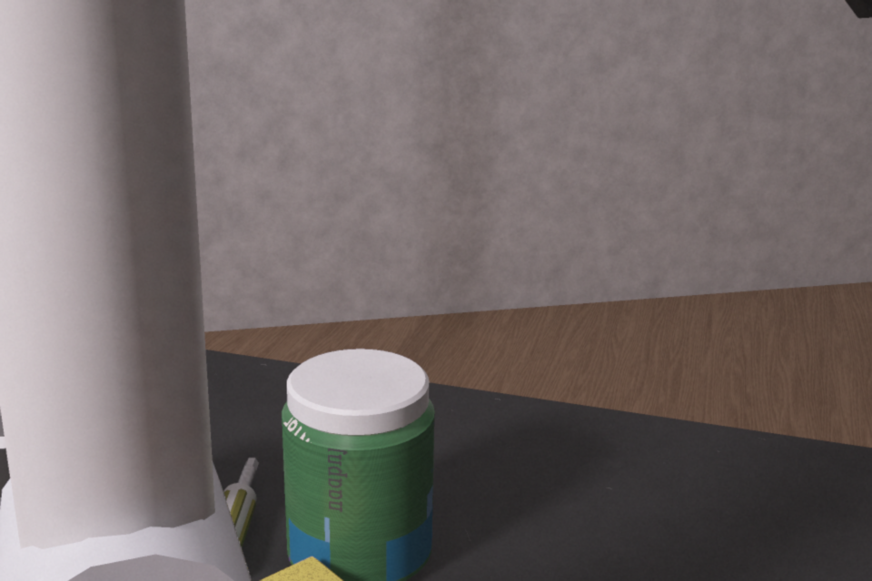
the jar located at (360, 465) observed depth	545 mm
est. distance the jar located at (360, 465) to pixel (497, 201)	2617 mm
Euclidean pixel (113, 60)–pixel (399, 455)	330 mm
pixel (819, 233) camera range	3423 mm
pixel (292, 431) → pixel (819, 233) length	3154 mm
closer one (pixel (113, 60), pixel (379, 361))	pixel (113, 60)
